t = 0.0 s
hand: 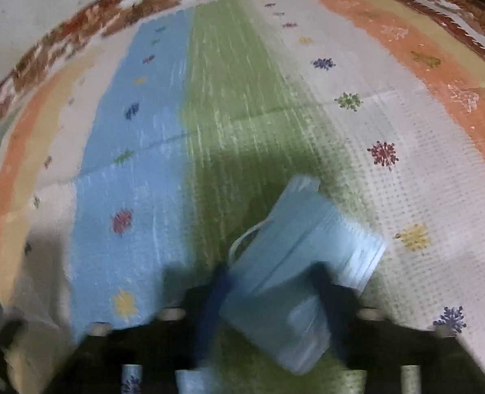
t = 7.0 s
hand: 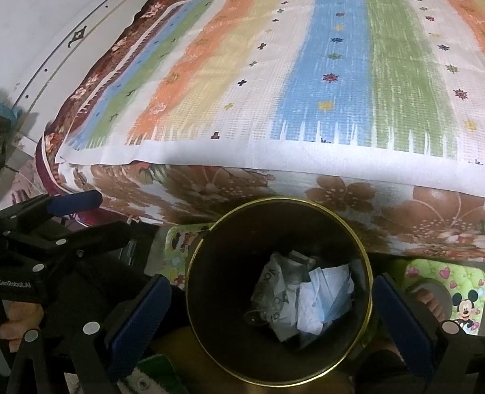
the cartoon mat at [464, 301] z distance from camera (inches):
12.9
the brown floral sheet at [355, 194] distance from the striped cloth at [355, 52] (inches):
9.1
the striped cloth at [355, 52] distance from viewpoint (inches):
12.5
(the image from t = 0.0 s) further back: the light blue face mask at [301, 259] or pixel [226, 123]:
pixel [226, 123]
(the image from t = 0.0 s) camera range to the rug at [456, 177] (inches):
5.0
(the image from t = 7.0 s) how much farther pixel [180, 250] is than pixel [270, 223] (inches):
11.8
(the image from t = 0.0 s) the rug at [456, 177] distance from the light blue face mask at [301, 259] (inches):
5.0
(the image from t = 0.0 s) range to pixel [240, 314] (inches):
4.7
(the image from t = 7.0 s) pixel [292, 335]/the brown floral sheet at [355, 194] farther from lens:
pixel [292, 335]
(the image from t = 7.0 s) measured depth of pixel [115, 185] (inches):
20.3
